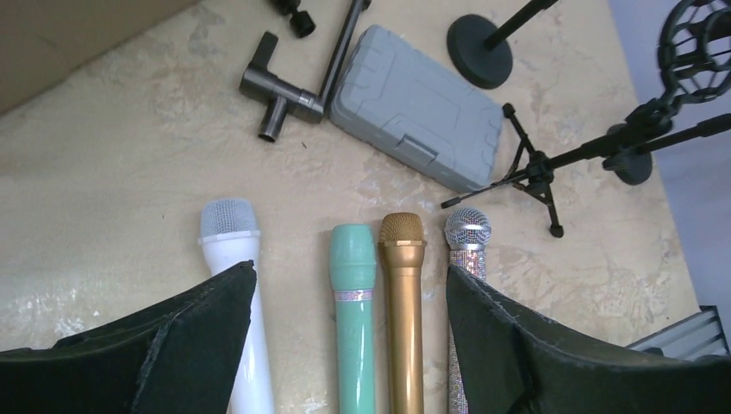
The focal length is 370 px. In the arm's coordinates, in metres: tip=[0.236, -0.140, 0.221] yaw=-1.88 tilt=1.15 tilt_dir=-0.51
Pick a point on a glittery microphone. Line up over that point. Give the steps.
Glittery microphone: at (468, 230)
Spot straight below the gripper: (262, 293)
Offset right in the picture: about 0.205 m
Offset up in the picture: about 0.071 m
Picture right, in the arm's axes = (cos(yaw), sin(yaw)) = (cos(-1.88), sin(-1.88)) = (-0.304, -0.953)
Picture up, in the arm's axes = (-sin(yaw), cos(yaw)) = (0.953, -0.304)
Move = offset right * picture right + offset up * picture up = 0.205 * (-0.304, -0.953) + 0.071 * (0.953, -0.304) = (0.005, -0.217) m
New position = tip + move = (0.236, -0.140) + (0.005, -0.217) = (0.241, -0.357) m
Distance to move = sqrt(0.005^2 + (-0.217)^2) = 0.217 m
Lined up before moving (within 0.02 m)? 0.217 >= 0.02, so no
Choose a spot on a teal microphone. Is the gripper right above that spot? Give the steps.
Teal microphone: at (351, 243)
Spot straight below the gripper: (262, 293)
Offset right in the picture: about 0.069 m
Offset up in the picture: about 0.045 m
Picture right, in the arm's axes = (cos(yaw), sin(yaw)) = (cos(-1.88), sin(-1.88)) = (-0.304, -0.953)
Picture up, in the arm's axes = (-sin(yaw), cos(yaw)) = (0.953, -0.304)
Move = offset right * picture right + offset up * picture up = 0.069 * (-0.304, -0.953) + 0.045 * (0.953, -0.304) = (0.022, -0.079) m
New position = tip + move = (0.236, -0.140) + (0.022, -0.079) = (0.258, -0.219) m
Distance to move = sqrt(0.022^2 + (-0.079)^2) = 0.082 m
Lined up (within 0.02 m)? 0.082 >= 0.02, so no
